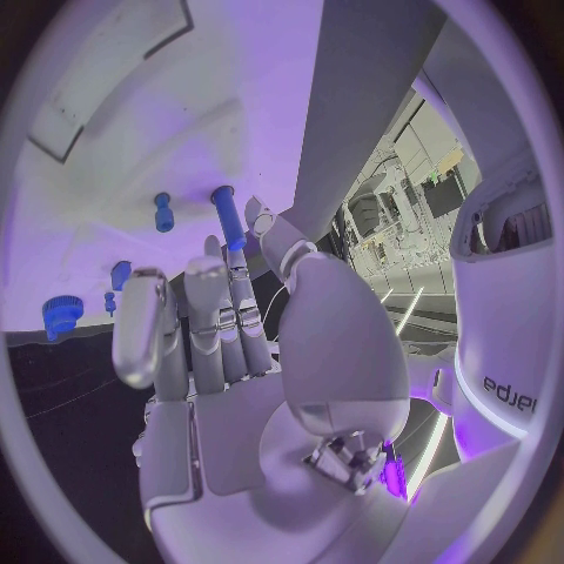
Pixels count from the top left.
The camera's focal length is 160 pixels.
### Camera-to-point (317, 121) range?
around 10.9cm

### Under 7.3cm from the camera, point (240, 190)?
no

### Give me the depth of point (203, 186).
around 10.8cm

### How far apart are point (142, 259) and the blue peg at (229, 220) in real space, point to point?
around 10.7cm

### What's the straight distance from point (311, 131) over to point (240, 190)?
around 8.1cm

